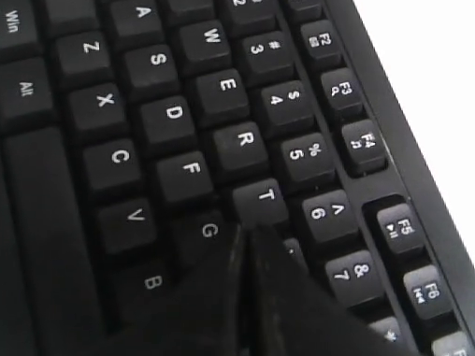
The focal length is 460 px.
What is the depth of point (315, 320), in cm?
7.0
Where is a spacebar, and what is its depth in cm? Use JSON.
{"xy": [67, 317], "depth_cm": 12.2}
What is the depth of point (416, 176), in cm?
14.6
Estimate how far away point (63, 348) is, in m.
0.119
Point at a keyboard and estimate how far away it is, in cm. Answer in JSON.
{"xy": [146, 97], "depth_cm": 14.3}
